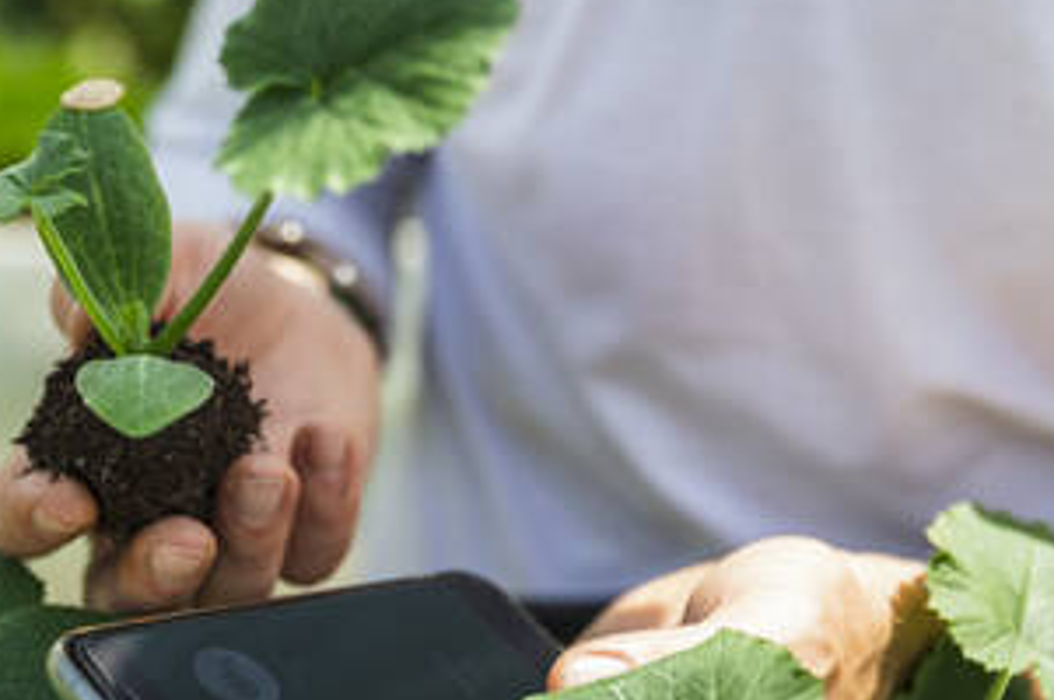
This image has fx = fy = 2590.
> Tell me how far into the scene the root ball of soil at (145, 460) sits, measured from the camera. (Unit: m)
0.677 m.
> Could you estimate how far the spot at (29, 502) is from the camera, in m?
0.688 m.
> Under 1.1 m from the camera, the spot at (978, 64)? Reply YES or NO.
YES.
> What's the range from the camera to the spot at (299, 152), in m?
0.634 m.
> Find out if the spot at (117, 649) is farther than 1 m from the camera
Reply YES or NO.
NO.
